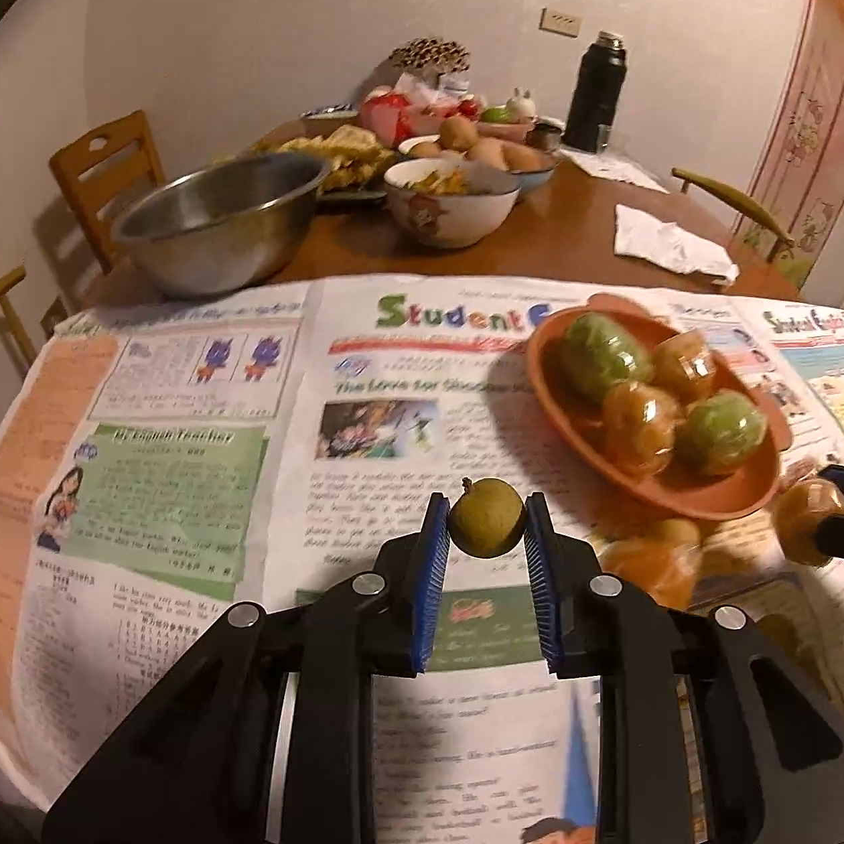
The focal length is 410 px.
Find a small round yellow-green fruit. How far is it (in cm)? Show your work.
Pixel: (489, 528)
Opposite edges: (472, 557), (503, 481)
Apparent size = sqrt((503 - 472)**2 + (557 - 481)**2) = 82 px
Actual size ~ 2.4 cm
Depth = focal length * actual size / apparent size = 410 * 2.4 / 82 = 12.0 cm
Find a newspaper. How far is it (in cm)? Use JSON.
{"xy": [218, 451], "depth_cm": 17.0}
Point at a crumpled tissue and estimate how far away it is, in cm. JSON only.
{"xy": [673, 246], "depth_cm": 41.6}
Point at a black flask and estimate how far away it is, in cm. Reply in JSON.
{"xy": [596, 96], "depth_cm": 65.0}
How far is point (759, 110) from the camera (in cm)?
101.5
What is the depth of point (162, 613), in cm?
11.3
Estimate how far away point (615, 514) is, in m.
0.179
